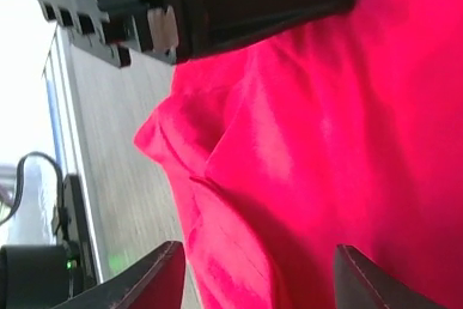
The distance from the fingertips to the crimson cloth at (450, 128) is 0.069 metres.
